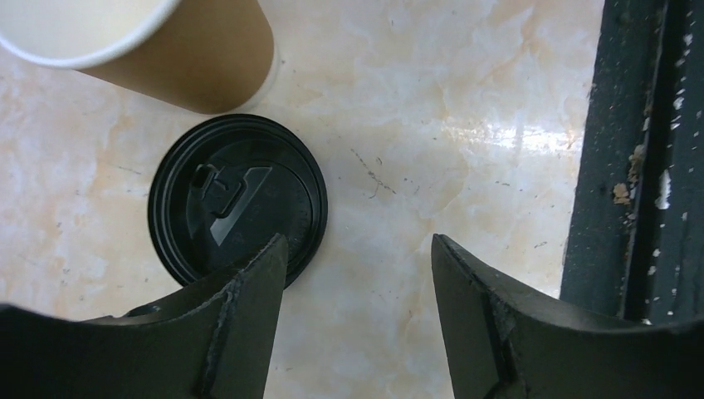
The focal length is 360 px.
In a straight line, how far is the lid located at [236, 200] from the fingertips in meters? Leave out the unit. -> 0.079
